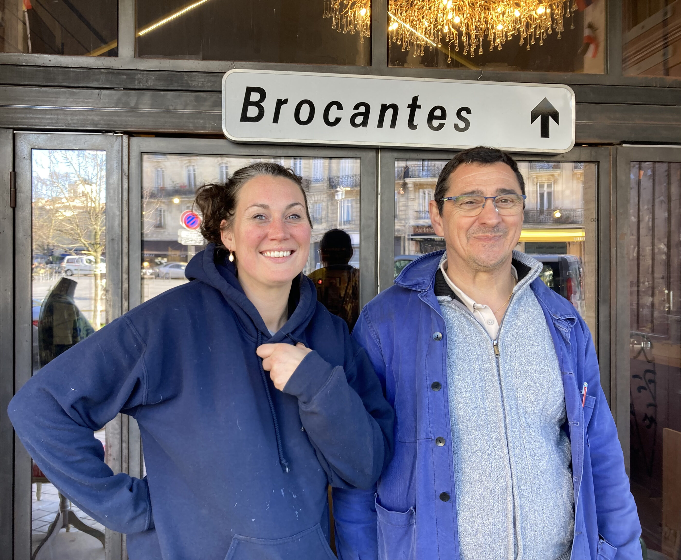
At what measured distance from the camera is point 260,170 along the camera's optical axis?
1584mm

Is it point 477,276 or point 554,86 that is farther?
point 554,86

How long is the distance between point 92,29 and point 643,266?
123 inches

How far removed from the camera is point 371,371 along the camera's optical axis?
1.64 m

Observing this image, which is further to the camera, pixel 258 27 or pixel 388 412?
pixel 258 27

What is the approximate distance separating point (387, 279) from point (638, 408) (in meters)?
1.57

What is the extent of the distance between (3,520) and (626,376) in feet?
10.6

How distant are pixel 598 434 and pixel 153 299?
1.51 metres

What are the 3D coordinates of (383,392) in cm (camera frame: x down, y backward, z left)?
(39, -174, -15)

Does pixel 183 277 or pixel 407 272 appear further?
pixel 183 277

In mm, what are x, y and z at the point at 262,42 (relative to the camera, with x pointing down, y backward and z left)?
(-1225, -2598, 404)

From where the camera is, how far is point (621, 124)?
270 cm

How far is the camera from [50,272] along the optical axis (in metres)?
2.47

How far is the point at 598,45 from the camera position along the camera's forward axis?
2756 mm

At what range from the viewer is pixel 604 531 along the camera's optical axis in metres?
1.68

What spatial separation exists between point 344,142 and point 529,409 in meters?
1.55

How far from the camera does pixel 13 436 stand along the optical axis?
2418 mm

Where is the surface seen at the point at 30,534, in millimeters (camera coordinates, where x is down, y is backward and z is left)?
(1233, -2439, 1502)

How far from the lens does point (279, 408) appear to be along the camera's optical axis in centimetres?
142

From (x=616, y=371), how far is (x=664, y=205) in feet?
3.14

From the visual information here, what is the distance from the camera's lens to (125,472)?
250cm
